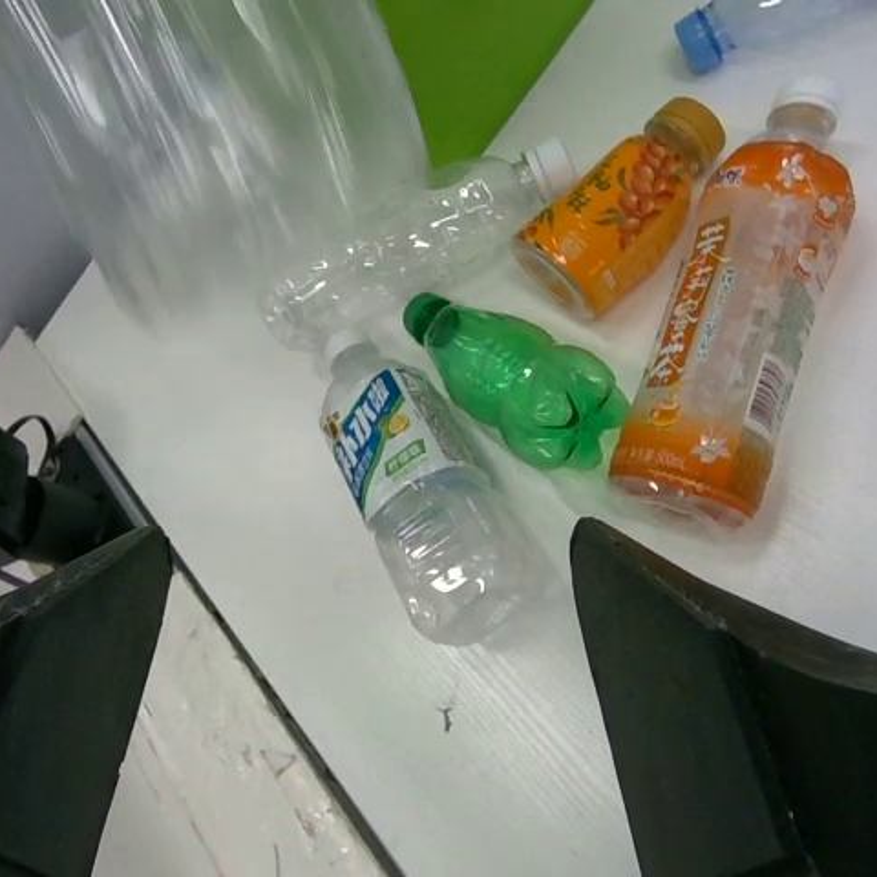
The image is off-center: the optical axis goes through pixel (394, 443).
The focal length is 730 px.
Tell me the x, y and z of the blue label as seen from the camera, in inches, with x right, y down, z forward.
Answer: (0.4, 0.7, 14.1)
